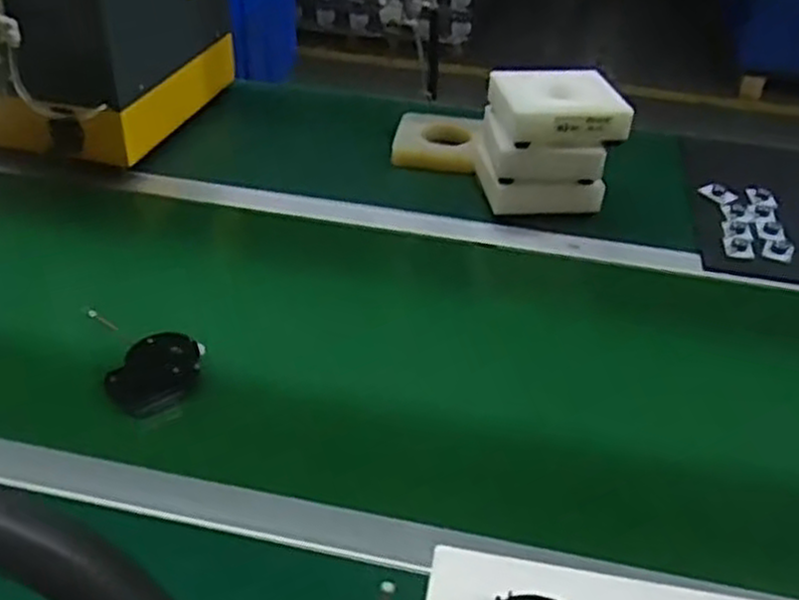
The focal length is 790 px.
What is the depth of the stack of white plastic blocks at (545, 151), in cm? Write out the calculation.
Endpoints: (475, 138), (628, 138)
Physical size ≈ 18.7 cm
Size in the image = 628 - 475 = 153 px
Distance from the camera = focal length · physical size / size in the image = 790 · 18.7 / 153 = 96.6 cm
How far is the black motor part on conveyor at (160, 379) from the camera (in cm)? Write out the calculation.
Endpoints: (189, 336), (122, 411)
Physical size ≈ 8.9 cm
Size in the image = √((189 - 122)² + (411 - 336)²) = 101 px
Distance from the camera = focal length · physical size / size in the image = 790 · 8.9 / 101 = 69.6 cm
